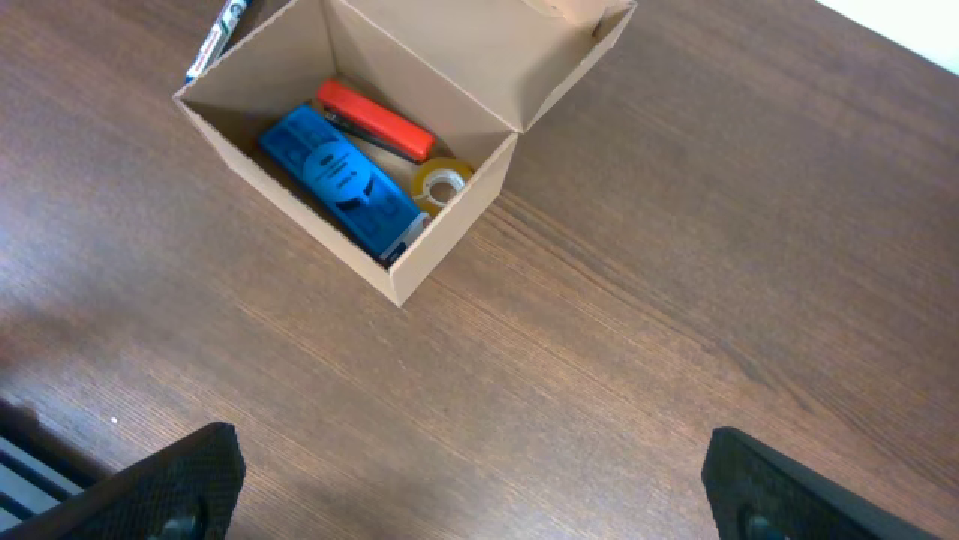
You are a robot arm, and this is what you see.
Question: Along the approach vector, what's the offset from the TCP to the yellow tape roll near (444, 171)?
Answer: About 341 mm, forward only.

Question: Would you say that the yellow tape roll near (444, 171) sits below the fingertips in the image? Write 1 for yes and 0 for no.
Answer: 0.

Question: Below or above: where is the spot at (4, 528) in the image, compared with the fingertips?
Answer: The spot at (4, 528) appears below the fingertips in the image.

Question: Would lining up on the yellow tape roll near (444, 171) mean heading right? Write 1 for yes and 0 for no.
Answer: 0

